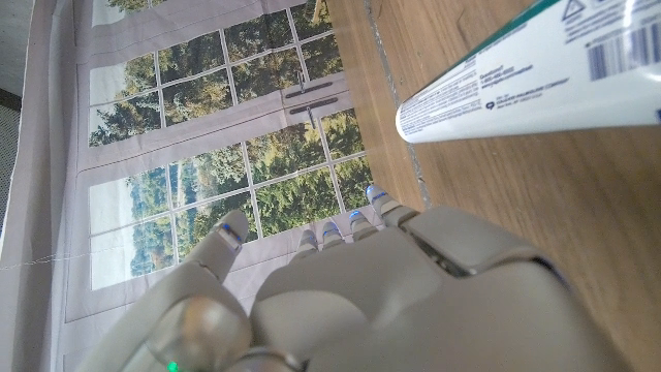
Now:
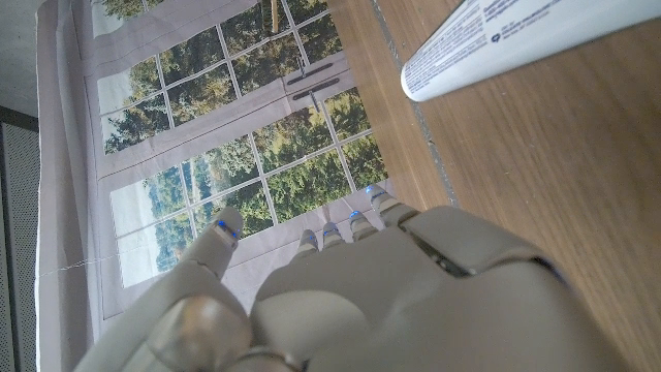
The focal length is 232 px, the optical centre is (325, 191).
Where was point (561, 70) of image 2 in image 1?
[551, 147]
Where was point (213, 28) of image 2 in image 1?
[216, 32]
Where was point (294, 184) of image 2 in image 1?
[283, 198]
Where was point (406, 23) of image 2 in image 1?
[405, 62]
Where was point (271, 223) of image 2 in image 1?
[255, 236]
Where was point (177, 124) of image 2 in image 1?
[168, 124]
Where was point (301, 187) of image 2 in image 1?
[289, 202]
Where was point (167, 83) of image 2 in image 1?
[163, 81]
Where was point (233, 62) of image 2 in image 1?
[233, 69]
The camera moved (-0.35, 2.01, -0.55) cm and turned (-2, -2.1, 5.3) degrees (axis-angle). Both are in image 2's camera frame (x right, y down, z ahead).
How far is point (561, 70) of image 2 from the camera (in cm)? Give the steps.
In image 1: (551, 147)
Lens distortion: small, but non-square pixels can throw off triangulation
Estimated depth: about 11.3 cm
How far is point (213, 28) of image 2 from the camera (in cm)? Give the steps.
In image 1: (216, 32)
Lens distortion: small, but non-square pixels can throw off triangulation
Estimated depth: about 66.0 cm
